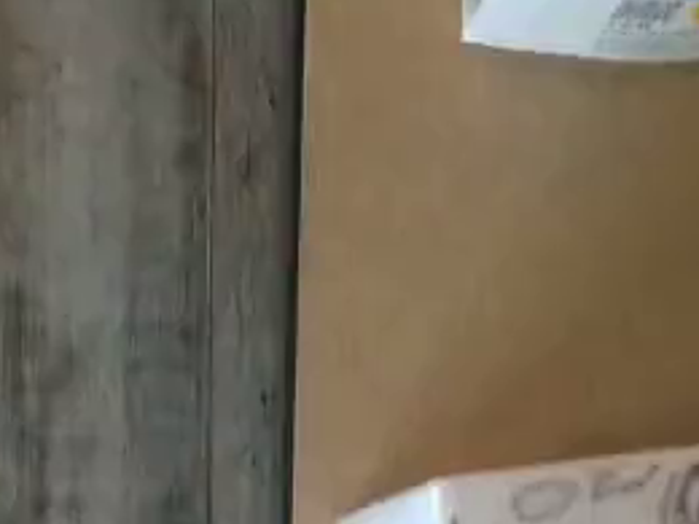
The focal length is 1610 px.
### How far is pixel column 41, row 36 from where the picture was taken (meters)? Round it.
0.40 m

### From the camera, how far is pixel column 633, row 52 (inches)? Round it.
13 in

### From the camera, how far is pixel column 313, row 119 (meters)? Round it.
0.33 m

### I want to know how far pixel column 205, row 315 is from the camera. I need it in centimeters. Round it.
39 cm

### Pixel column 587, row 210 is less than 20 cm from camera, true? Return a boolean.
false

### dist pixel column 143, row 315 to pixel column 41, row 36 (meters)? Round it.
0.07 m

